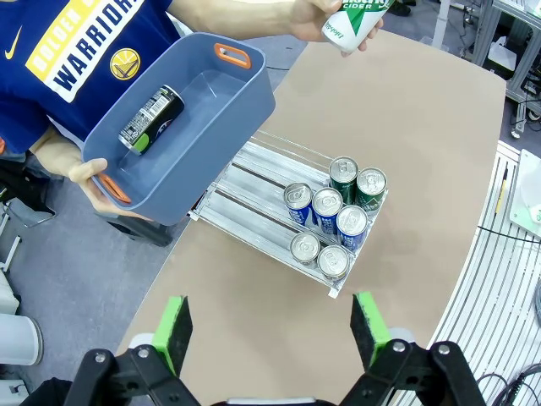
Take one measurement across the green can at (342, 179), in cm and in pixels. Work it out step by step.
Real size ≈ 4.4 cm
Endpoints: (330, 178), (355, 181)
Apparent size = √((355 − 330)² + (181 − 178)²) = 25 px
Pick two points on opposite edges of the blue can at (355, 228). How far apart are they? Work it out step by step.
Real size ≈ 4.7 cm
Endpoints: (338, 228), (367, 228)
Apparent size = 367 − 338 = 29 px
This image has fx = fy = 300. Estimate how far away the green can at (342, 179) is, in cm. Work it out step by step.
Distance = focal length × real size ÷ apparent size = 300 × 4.4 ÷ 25 = 52.8 cm
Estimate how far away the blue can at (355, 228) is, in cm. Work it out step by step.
Distance = focal length × real size ÷ apparent size = 300 × 4.7 ÷ 29 = 48.6 cm
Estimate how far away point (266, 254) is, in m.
0.64
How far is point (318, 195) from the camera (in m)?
0.51
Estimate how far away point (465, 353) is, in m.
0.58
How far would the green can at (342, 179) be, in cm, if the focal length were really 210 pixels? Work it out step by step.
Distance = focal length × real size ÷ apparent size = 210 × 4.4 ÷ 25 = 37.0 cm
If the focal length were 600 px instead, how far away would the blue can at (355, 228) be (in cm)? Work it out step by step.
Distance = focal length × real size ÷ apparent size = 600 × 4.7 ÷ 29 = 97.2 cm
